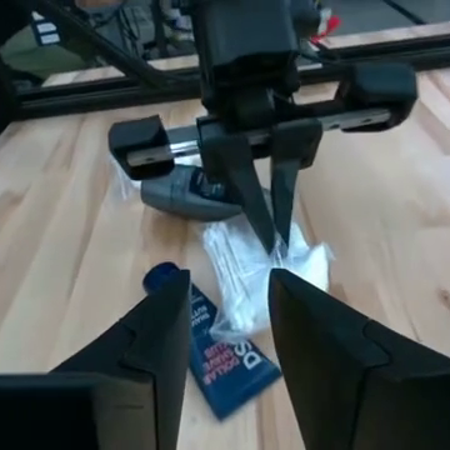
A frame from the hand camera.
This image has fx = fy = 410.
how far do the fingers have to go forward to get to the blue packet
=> 9.5 cm.
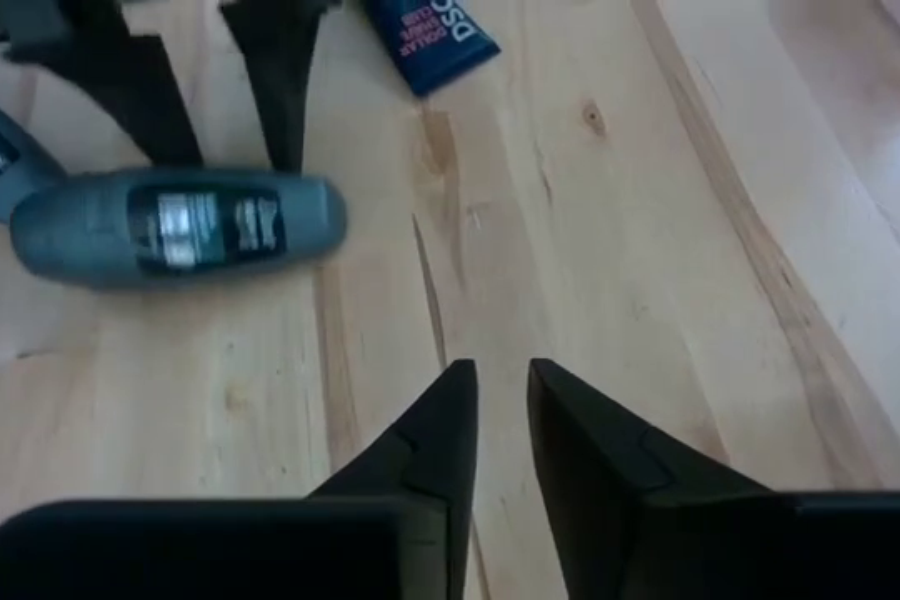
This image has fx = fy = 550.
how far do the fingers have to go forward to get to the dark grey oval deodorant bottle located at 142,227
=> 8.2 cm.
